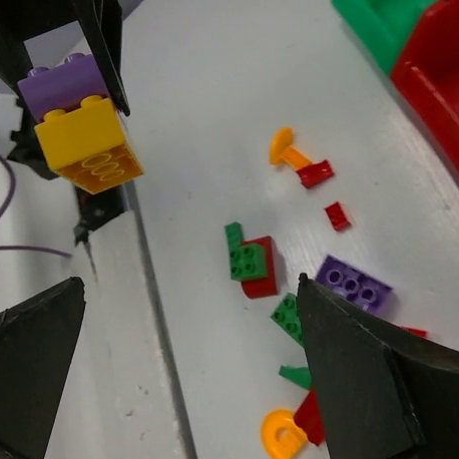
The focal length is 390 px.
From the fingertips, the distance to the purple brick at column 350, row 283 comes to 24.0 centimetres.
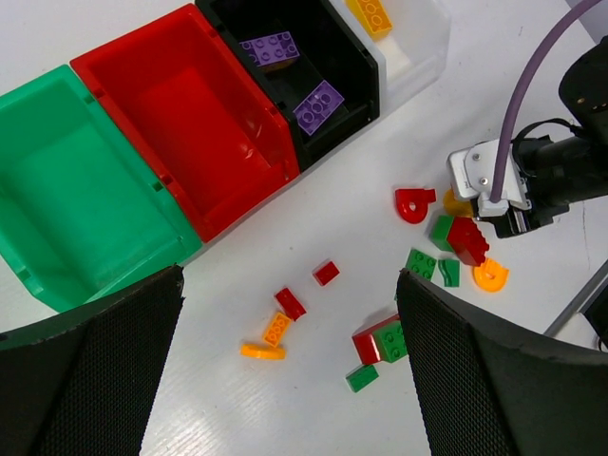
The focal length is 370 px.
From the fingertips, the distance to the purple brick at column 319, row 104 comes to 30.4 centimetres.
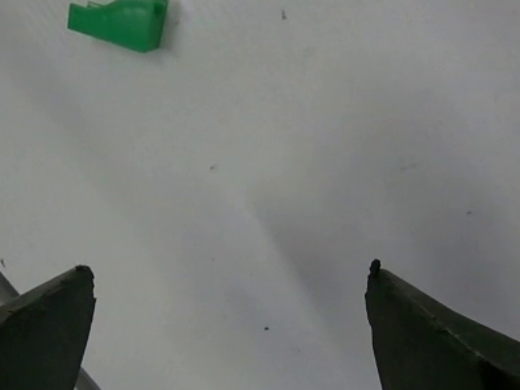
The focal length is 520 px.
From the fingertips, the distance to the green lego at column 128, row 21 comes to 10.6 centimetres.
